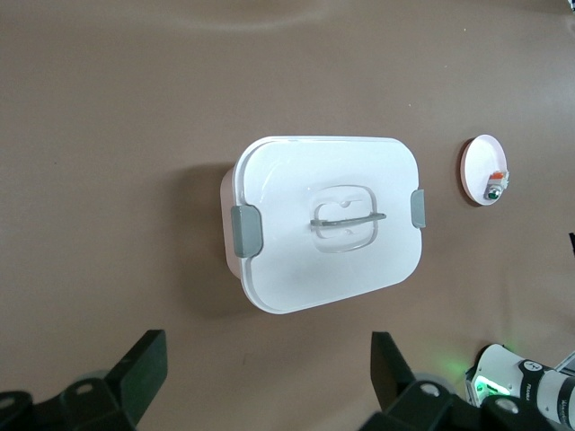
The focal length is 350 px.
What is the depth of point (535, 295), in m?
1.082
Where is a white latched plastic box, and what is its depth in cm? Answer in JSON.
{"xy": [324, 213], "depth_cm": 49.1}
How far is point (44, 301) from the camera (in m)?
0.461
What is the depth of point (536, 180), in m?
1.062
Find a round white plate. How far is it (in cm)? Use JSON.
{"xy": [483, 159], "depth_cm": 90.4}
